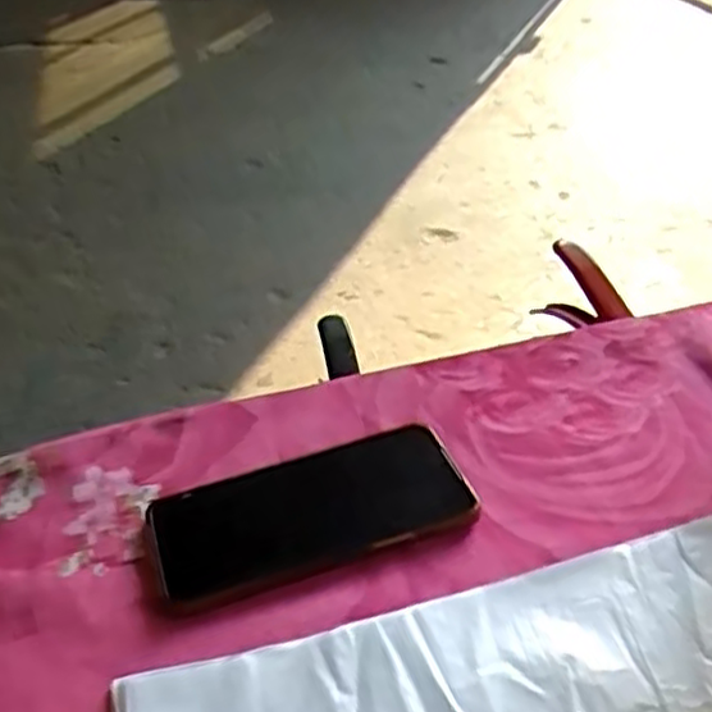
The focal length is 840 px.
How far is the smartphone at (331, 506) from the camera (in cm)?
43.9
